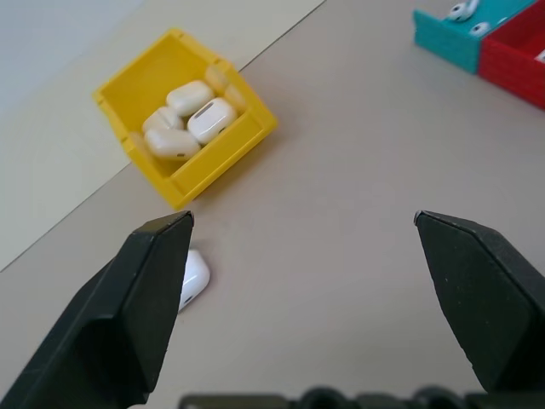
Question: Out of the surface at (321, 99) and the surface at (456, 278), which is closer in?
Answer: the surface at (456, 278)

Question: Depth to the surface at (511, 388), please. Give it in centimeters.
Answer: 6.4 centimeters

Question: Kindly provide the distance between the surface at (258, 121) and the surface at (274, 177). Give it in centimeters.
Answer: 4.9 centimeters

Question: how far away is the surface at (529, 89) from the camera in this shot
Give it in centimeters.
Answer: 22.9 centimeters

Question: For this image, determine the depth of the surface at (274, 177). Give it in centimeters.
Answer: 28.8 centimeters

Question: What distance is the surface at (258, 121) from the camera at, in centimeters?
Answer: 28.0 centimeters

